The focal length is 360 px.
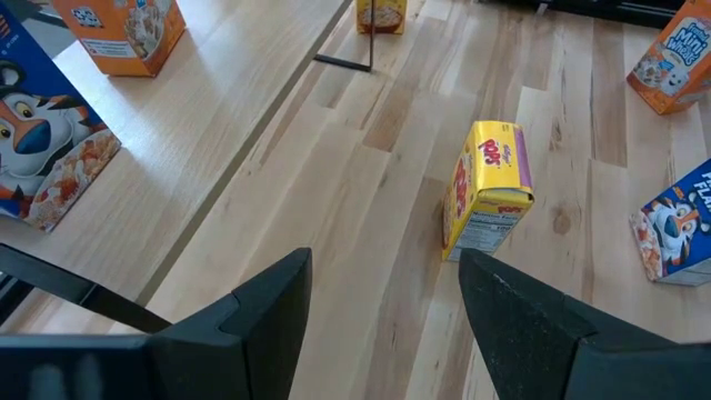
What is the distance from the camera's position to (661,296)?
0.339 m

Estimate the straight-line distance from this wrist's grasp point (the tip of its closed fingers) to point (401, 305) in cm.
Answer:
24.1

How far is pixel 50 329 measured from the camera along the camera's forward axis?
1.064 feet

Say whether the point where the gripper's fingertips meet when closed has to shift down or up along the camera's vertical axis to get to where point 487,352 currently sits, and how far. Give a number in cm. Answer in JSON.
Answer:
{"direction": "down", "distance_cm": 1.8}

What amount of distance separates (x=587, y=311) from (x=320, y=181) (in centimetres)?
35.5

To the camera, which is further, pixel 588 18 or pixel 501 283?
pixel 588 18

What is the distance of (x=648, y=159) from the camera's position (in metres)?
0.424

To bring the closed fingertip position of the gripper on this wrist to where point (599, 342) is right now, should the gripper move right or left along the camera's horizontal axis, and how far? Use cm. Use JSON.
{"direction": "right", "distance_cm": 2.8}

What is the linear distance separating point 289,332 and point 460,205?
9.63 inches

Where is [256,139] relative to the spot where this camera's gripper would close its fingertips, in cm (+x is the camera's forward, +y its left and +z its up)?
(14.9, 8.3, 6.5)

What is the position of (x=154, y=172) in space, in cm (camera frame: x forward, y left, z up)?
(23.3, 13.2, 2.0)

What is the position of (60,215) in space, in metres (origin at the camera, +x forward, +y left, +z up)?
(0.212, 0.177, -0.007)

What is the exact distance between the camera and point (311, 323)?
0.328m

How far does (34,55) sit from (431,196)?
13.17 inches

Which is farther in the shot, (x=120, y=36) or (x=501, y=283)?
(x=120, y=36)

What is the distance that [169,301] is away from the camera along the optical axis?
0.339 metres

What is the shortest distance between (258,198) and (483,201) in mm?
244

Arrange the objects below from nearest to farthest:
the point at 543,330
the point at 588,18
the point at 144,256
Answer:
the point at 543,330 < the point at 144,256 < the point at 588,18

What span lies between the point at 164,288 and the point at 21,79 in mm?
223

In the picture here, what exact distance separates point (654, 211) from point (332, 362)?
0.338 m

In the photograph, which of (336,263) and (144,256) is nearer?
(144,256)

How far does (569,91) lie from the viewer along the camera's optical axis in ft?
1.591

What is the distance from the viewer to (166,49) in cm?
29.0

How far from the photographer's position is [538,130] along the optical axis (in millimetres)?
448

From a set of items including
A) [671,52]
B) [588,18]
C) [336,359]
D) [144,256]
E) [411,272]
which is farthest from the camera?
[588,18]

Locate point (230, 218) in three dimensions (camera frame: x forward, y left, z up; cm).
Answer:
(38.5, 13.7, -1.6)

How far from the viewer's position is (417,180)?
1.343ft
